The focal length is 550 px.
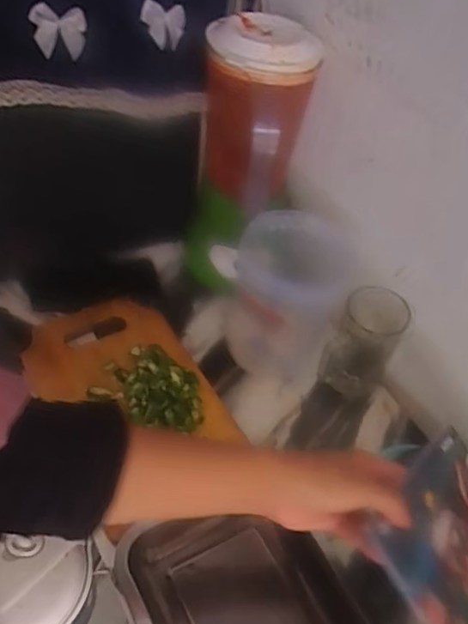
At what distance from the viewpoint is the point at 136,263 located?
30.63 inches

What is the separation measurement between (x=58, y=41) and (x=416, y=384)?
1.737 ft

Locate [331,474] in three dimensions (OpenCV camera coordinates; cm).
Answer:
(7.3, 12.2, 40.1)

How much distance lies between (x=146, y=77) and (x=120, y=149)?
0.301 feet

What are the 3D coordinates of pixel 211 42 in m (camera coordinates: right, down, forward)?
(-0.021, -0.272, 0.584)

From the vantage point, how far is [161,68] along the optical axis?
0.680 meters

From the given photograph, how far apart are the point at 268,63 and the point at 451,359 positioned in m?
0.374

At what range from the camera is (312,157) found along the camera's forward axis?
0.700m

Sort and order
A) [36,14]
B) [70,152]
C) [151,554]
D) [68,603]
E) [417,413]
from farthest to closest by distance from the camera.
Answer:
[68,603] → [70,152] → [417,413] → [36,14] → [151,554]

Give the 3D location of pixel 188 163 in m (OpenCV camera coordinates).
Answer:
(-0.056, -0.184, 0.707)

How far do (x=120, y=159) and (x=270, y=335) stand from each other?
308mm

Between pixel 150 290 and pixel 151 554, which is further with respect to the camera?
pixel 150 290

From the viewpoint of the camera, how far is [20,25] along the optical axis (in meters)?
0.567

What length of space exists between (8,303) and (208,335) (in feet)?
0.835

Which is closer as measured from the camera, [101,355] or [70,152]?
[101,355]

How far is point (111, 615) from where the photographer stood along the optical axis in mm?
1108

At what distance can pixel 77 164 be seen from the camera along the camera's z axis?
2.440 ft

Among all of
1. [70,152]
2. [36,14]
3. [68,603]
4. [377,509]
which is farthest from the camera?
[68,603]

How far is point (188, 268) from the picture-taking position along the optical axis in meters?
0.781

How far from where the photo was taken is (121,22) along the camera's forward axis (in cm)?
63.3

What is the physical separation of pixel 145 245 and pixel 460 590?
600 millimetres

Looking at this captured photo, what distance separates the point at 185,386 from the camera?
63.0 cm

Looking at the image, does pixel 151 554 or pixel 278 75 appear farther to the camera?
pixel 278 75
